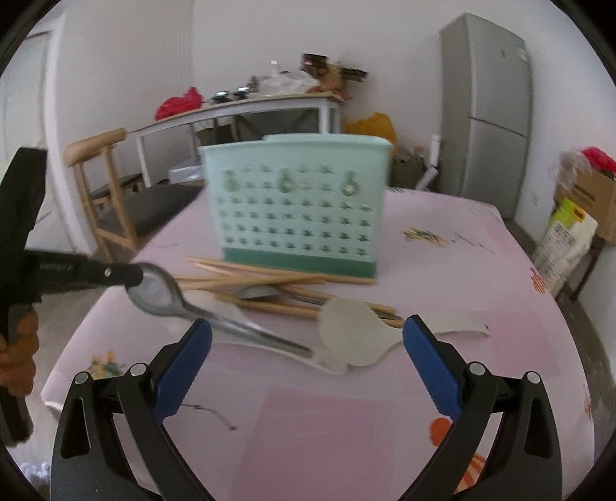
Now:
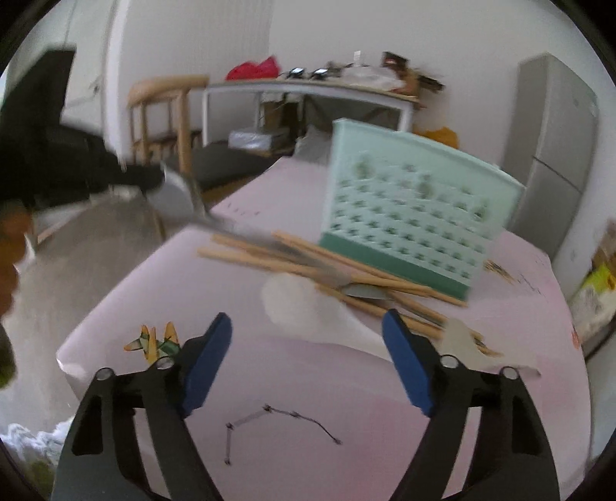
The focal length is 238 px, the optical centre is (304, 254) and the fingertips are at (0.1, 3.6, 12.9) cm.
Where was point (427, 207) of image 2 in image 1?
[296, 199]
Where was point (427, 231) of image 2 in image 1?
[305, 221]
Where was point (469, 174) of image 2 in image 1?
[326, 155]
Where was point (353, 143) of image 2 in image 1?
[216, 163]
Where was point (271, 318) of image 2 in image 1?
[169, 330]
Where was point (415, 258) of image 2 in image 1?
[304, 249]
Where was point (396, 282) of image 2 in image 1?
[289, 276]
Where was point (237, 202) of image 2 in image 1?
[160, 238]
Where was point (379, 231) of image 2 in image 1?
[264, 234]
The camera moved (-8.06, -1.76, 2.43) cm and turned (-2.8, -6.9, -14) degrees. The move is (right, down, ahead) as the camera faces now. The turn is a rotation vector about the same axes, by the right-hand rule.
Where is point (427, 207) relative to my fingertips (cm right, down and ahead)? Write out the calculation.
Same point in image 1: (296, 199)
Lens distortion: too large to triangulate
Depth ~ 19.3 cm
Right of the camera ~ 11.2 cm
Down from the camera ~ -4.3 cm
Offset = (right, down, depth) - fingertips = (11.2, -4.3, 19.3) - (0.1, 3.6, 12.9) = (11.1, -7.9, 6.4) cm
Would closing now pinch that exact spot? no
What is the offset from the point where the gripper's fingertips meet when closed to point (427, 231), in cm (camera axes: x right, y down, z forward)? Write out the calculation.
Same point in image 1: (305, 221)
Lens distortion: too large to triangulate
Depth ~ 20.4 cm
Right of the camera ~ 11.7 cm
Down from the camera ~ -2.2 cm
Offset = (right, down, depth) - fingertips = (11.7, -2.2, 20.4) - (0.1, 3.6, 12.9) = (11.6, -5.8, 7.5) cm
Would closing now pinch that exact spot? no
